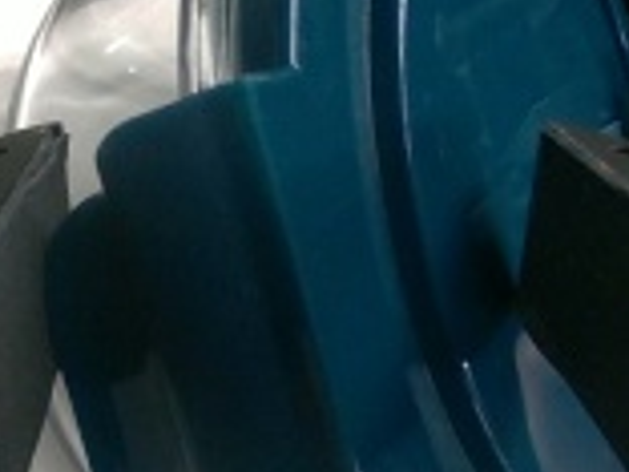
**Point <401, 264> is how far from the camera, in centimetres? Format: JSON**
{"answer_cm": 9.7}

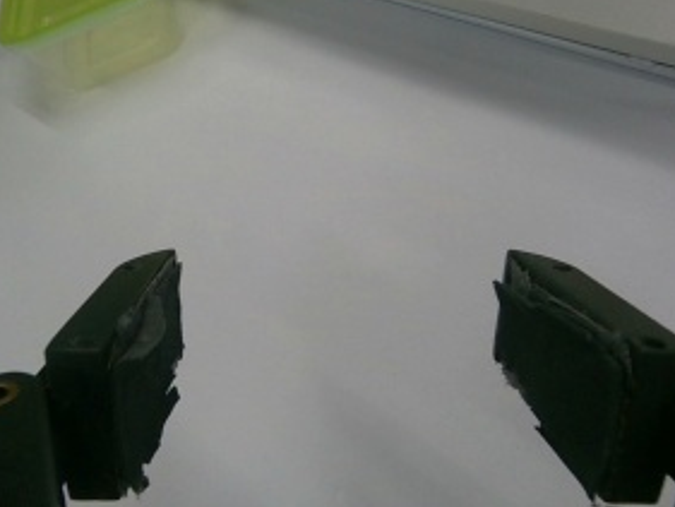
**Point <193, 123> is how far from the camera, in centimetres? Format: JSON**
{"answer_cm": 28.4}

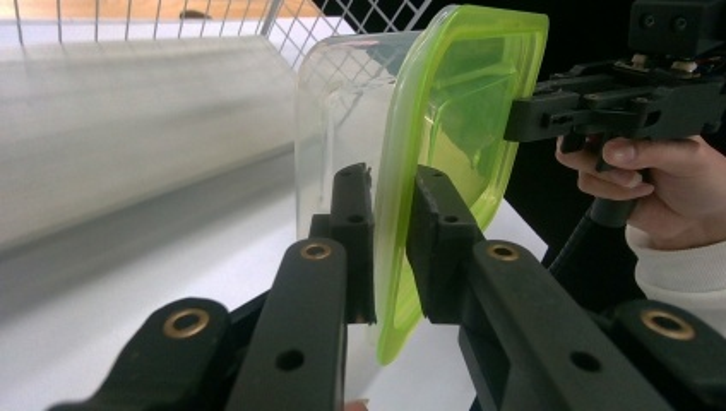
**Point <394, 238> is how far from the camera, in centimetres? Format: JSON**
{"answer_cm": 10.3}

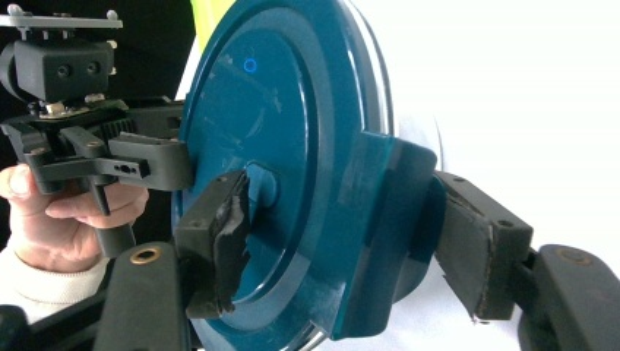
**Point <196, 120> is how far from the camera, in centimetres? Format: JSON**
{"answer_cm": 16.2}

